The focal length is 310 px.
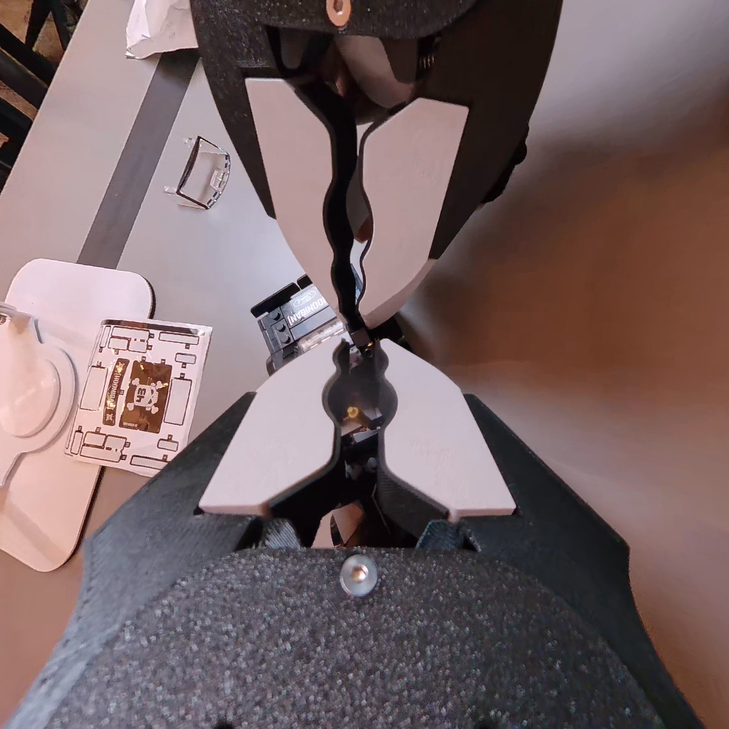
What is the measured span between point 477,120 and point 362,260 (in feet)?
0.175

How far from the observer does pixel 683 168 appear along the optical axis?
0.157 metres

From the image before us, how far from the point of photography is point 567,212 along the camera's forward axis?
6.67 inches

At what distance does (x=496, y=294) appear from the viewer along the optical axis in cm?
17.3

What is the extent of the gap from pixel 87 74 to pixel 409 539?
0.506 meters

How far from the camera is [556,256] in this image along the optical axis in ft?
0.549

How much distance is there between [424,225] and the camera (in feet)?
0.319

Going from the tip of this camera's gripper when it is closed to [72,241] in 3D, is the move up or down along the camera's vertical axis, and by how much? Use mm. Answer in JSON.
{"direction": "up", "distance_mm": 101}

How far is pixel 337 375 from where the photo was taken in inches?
4.05

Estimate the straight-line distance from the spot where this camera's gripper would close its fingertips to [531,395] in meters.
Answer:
0.094

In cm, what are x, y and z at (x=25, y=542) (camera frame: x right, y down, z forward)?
(-25.2, 13.2, 22.7)

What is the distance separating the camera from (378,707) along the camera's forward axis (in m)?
0.037

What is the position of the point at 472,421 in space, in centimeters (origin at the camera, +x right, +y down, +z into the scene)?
(3.0, 1.6, 8.5)

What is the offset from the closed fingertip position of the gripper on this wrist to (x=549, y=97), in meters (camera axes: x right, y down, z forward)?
(0.111, -0.149, 0.038)

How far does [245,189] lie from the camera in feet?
0.762

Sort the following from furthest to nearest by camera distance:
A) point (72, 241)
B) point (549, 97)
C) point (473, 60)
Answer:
point (72, 241), point (549, 97), point (473, 60)

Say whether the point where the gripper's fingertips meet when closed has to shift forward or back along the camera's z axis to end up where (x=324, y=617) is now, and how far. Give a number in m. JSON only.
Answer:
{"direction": "back", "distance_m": 0.099}

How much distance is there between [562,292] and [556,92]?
0.408 ft

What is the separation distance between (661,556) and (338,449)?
0.164 m

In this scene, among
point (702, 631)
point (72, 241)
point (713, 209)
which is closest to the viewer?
point (702, 631)

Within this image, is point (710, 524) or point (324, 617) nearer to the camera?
point (324, 617)

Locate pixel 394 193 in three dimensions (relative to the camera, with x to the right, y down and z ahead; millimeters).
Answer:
(9, -52, 94)

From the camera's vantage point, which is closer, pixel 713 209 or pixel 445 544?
pixel 445 544

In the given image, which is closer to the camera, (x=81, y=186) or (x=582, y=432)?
(x=582, y=432)

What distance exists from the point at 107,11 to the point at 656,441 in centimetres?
59.7

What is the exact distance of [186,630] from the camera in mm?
43

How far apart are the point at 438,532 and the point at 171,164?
333 millimetres
